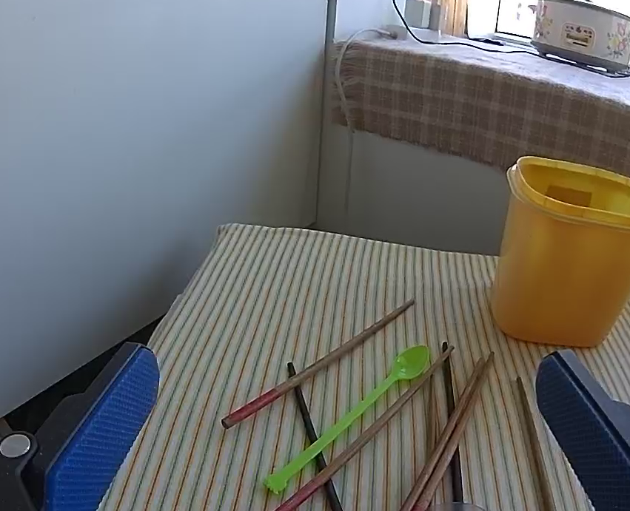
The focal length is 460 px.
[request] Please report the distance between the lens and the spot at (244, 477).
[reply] approximately 25.9 cm
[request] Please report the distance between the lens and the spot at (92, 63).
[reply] approximately 36.7 cm
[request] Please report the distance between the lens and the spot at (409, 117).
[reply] approximately 61.4 cm
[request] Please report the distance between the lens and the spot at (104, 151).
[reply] approximately 42.0 cm
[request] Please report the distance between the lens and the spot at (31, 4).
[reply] approximately 28.9 cm
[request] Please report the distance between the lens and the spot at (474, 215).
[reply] approximately 61.5 cm
